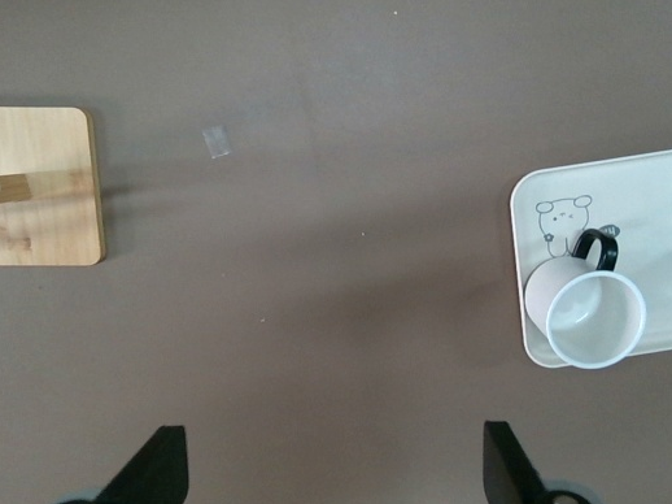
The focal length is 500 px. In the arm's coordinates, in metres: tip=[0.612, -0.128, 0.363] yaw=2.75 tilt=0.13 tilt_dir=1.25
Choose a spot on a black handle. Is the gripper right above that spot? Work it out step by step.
Black handle: at (609, 255)
Where the gripper would land: (356, 227)
Gap right in the image: about 0.235 m
Gap up in the image: about -0.019 m
Image right, in the arm's axes = (cos(yaw), sin(yaw)) = (cos(2.75), sin(2.75)) = (-0.924, 0.382)
Image up, in the arm's axes = (-sin(yaw), cos(yaw)) = (-0.382, -0.924)
Move = gap right * image right + gap up * image up = 0.235 * (-0.924, 0.382) + (-0.019) * (-0.382, -0.924) = (-0.210, 0.107) m
New position = tip + move = (0.612, -0.128) + (-0.210, 0.107) = (0.402, -0.021) m
Distance to move = sqrt((-0.210)^2 + 0.107^2) = 0.236 m
Lined up (within 0.02 m)? 0.236 >= 0.02, so no
